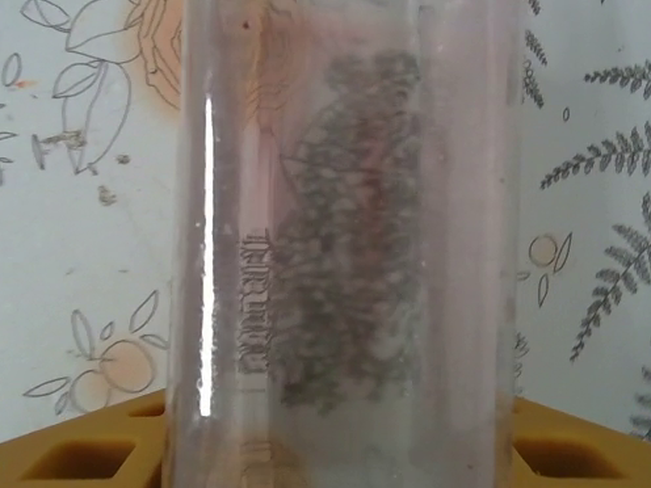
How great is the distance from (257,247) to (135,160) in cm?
3.4

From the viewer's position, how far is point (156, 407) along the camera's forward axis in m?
0.082

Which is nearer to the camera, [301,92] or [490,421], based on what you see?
[490,421]

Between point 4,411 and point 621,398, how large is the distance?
0.483 feet

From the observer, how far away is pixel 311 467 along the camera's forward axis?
4.90 inches

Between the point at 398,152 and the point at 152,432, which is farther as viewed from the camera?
the point at 398,152

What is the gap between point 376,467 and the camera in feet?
0.413

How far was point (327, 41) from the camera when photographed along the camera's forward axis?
4.63 inches

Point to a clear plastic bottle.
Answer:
(344, 168)

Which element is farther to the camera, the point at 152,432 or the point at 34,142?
the point at 34,142

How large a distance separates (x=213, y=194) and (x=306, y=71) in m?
0.036

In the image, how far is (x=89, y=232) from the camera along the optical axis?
11.6 centimetres

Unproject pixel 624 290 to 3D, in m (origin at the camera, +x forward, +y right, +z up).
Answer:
(0.129, 0.074, -0.011)

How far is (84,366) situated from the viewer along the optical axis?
11.8cm

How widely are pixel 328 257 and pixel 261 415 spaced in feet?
0.131

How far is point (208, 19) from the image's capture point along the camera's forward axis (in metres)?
0.115

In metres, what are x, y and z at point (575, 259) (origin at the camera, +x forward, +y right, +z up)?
(0.127, 0.061, -0.004)

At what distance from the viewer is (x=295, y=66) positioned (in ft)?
0.385
